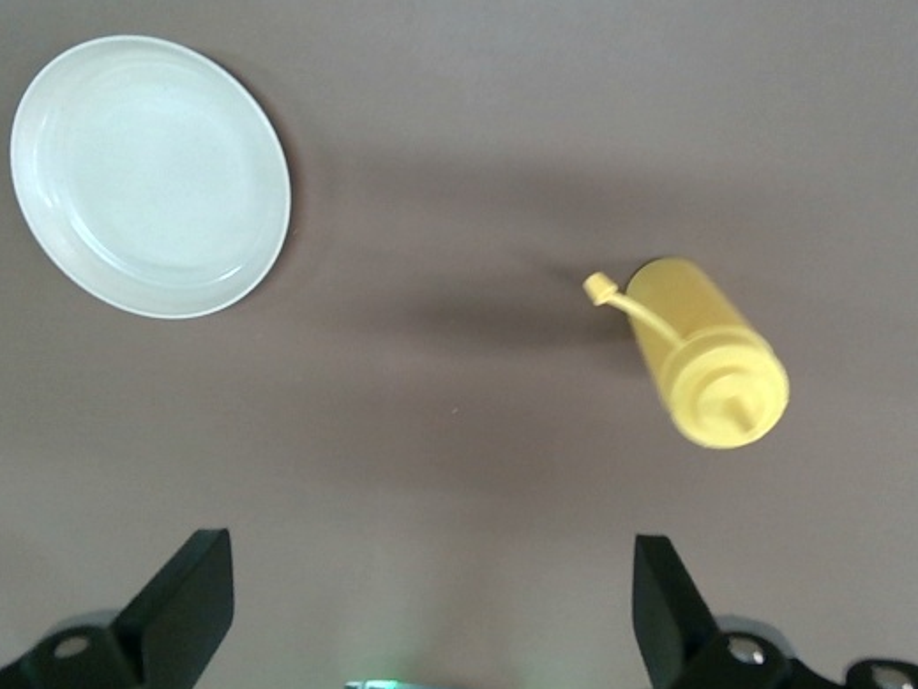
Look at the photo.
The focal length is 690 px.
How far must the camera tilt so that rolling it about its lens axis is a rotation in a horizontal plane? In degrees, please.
24 deg
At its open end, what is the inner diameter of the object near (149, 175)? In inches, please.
7.3 inches
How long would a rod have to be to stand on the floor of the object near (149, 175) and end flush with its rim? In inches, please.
0.7 inches
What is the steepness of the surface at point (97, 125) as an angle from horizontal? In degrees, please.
9 deg
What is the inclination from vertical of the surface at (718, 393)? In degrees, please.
75 deg
